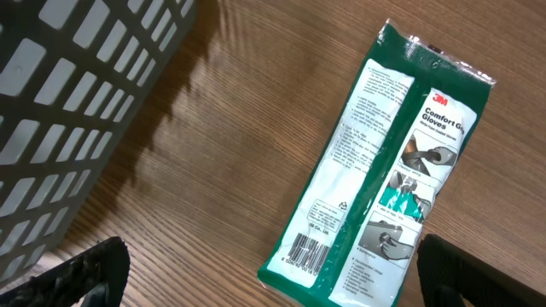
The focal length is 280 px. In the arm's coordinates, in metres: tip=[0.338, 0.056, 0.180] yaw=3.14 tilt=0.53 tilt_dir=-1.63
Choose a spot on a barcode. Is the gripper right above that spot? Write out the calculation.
Barcode: at (308, 252)
Going straight down, the gripper lands at: (266, 200)
Gap right in the picture ≈ 0.040 m
Gap up in the picture ≈ -0.049 m
Picture right, in the arm's axes = (cos(yaw), sin(yaw)) = (cos(3.14), sin(3.14)) = (-1.000, 0.002)
Picture up, in the arm's axes = (-sin(yaw), cos(yaw)) = (-0.002, -1.000)
Move = gap right * picture right + gap up * picture up = 0.040 * (-1.000, 0.002) + (-0.049) * (-0.002, -1.000) = (-0.040, 0.049) m
Goal = tip + move = (0.338, 0.056) + (-0.040, 0.049) = (0.298, 0.105) m
Distance to move = sqrt((-0.040)^2 + 0.049^2) = 0.063 m
Lined up (within 0.02 m)? 0.063 >= 0.02, so no
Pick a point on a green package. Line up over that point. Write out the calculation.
Green package: at (336, 264)
Going straight down, the gripper lands at: (266, 200)
Gap right in the picture ≈ 0.068 m
Gap up in the picture ≈ -0.061 m
Picture right, in the arm's axes = (cos(yaw), sin(yaw)) = (cos(3.14), sin(3.14)) = (-1.000, 0.002)
Picture up, in the arm's axes = (-sin(yaw), cos(yaw)) = (-0.002, -1.000)
Move = gap right * picture right + gap up * picture up = 0.068 * (-1.000, 0.002) + (-0.061) * (-0.002, -1.000) = (-0.068, 0.061) m
Goal = tip + move = (0.338, 0.056) + (-0.068, 0.061) = (0.270, 0.117) m
Distance to move = sqrt((-0.068)^2 + 0.061^2) = 0.091 m
Lined up before moving (within 0.02 m)? 0.091 >= 0.02, so no
